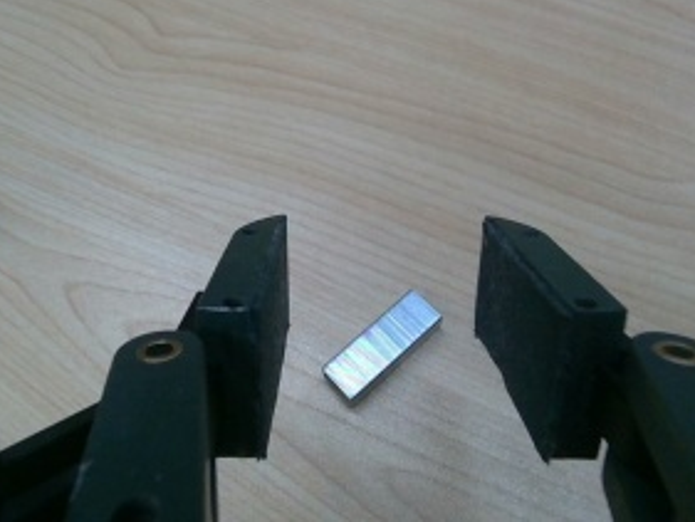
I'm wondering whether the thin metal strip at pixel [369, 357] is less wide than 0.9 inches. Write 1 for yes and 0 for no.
1
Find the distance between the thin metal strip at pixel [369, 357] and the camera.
about 5.9 inches
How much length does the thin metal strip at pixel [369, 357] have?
about 1.4 inches
